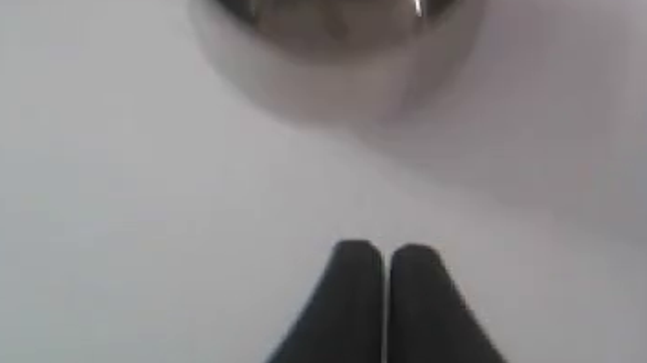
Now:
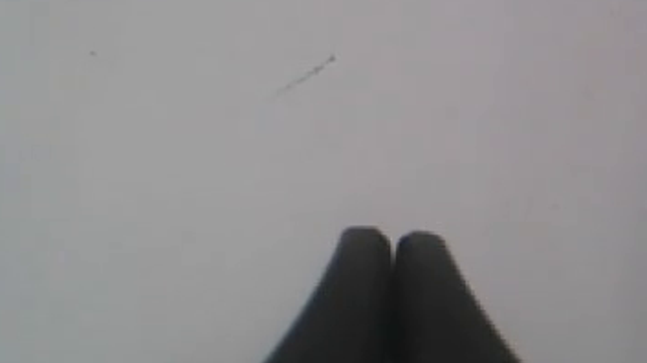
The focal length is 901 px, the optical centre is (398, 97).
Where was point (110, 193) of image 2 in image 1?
out of view
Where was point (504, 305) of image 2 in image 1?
out of view
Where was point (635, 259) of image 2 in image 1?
out of view
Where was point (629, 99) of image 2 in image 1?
out of view
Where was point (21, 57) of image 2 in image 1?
out of view
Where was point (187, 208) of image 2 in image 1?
out of view
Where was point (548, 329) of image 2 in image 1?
out of view
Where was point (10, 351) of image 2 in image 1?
out of view
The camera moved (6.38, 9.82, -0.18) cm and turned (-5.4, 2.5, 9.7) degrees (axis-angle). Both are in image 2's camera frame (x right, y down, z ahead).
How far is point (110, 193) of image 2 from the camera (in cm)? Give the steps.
Same point in image 1: out of view, so can't triangulate
Depth by eye ≈ 24.2 cm
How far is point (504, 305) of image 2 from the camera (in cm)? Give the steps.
Same point in image 1: out of view, so can't triangulate
Depth by eye ≈ 23.8 cm
